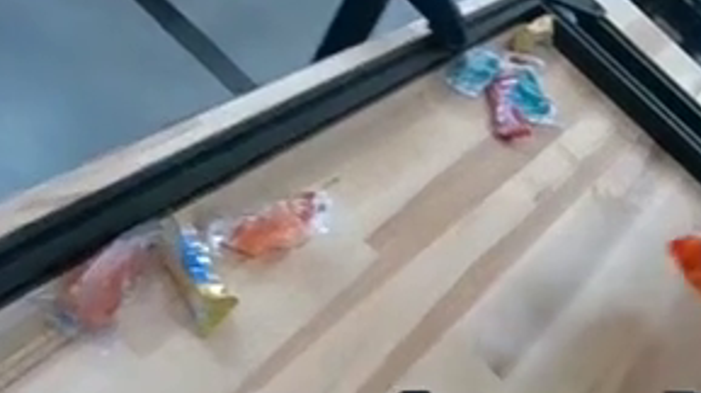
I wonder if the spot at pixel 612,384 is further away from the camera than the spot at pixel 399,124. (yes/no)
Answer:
No.
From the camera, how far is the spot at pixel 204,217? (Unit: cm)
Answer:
42.5 centimetres.
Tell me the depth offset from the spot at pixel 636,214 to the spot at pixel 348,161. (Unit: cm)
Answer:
-8.7 centimetres.
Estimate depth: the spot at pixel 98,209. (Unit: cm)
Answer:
39.0 centimetres.
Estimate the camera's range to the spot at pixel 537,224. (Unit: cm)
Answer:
52.8 centimetres.
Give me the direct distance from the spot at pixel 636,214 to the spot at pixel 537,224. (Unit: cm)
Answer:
10.6 centimetres.
